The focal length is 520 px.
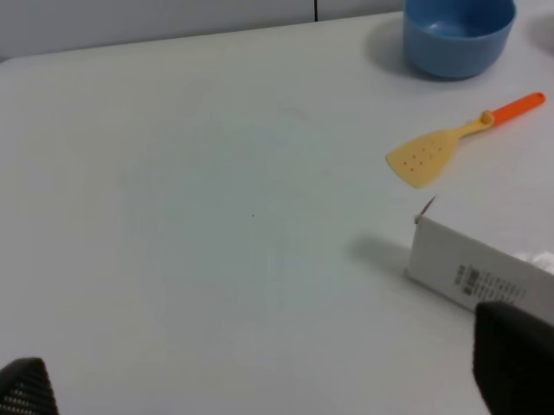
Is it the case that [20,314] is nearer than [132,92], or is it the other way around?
[20,314]

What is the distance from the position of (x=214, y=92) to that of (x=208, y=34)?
12.5 centimetres

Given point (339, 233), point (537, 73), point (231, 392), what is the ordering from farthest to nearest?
point (537, 73) → point (339, 233) → point (231, 392)

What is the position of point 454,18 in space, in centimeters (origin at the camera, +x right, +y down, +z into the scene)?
(20.8, -21.7, 62.0)

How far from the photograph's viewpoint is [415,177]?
496mm

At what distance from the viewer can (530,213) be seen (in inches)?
18.30

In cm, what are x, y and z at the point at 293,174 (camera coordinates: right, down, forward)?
(1.7, -2.9, 51.1)

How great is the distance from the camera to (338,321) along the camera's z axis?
0.408 meters

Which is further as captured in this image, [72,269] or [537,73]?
[537,73]

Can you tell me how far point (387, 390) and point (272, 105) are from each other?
1.074ft

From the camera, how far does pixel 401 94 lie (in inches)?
22.79

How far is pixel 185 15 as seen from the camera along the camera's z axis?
2.173 feet

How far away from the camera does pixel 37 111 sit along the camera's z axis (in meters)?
0.594

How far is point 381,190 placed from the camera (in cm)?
49.1

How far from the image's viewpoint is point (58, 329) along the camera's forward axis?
1.361ft

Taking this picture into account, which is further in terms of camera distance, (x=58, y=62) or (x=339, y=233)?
(x=58, y=62)

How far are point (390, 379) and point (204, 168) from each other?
26.5 centimetres

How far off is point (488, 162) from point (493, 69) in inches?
5.84

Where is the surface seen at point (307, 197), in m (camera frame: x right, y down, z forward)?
(0.030, -0.006, 0.491)

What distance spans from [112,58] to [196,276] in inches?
13.70

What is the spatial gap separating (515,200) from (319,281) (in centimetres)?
19.5

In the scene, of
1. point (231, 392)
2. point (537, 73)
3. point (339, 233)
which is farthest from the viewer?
point (537, 73)

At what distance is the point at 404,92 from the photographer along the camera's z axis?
0.581 metres
